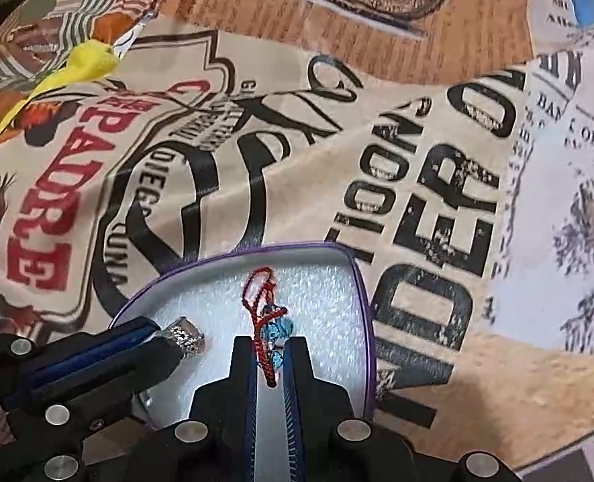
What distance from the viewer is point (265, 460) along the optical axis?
0.403 ft

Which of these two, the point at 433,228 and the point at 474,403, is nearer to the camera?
the point at 474,403

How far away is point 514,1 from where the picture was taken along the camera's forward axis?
33.6cm

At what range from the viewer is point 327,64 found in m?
0.313

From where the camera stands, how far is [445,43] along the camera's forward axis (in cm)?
32.2

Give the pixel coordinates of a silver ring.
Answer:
(189, 340)

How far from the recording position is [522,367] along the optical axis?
14.1cm

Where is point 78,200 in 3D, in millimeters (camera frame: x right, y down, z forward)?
(-108, -21, 186)

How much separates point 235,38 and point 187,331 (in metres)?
0.281

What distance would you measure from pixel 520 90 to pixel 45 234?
0.264 m

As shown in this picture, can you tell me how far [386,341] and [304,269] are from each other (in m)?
0.046

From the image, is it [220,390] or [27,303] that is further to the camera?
[27,303]

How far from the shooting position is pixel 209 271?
150mm

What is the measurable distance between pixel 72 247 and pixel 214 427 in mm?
147

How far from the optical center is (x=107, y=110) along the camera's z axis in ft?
0.732

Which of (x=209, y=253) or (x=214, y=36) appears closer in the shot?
(x=209, y=253)

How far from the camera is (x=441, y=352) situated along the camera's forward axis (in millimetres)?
153

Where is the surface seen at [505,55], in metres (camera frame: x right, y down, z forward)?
(0.186, -0.161, 0.305)
